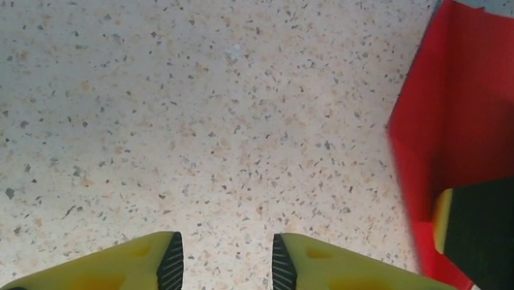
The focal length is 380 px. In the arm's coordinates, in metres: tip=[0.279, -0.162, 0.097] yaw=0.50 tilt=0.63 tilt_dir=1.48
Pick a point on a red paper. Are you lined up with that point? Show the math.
Red paper: pixel (460, 124)
Spot straight below the gripper: (156, 192)
Offset right in the picture ≈ 0.192 m
Offset up in the picture ≈ 0.032 m
Picture right, in the arm's axes = (cos(yaw), sin(yaw)) = (cos(0.50), sin(0.50)) = (0.878, 0.479)
Picture up, in the arm's axes = (-sin(yaw), cos(yaw)) = (-0.479, 0.878)
Move = offset right × picture right + offset up × picture up = 0.192 × (0.878, 0.479) + 0.032 × (-0.479, 0.878) = (0.153, 0.120) m
Target = tip + move = (0.279, -0.162) + (0.153, 0.120) = (0.432, -0.042) m
Distance to move = √(0.153² + 0.120²) = 0.194 m
Lined up (within 0.02 m)? 0.194 ≥ 0.02, so no
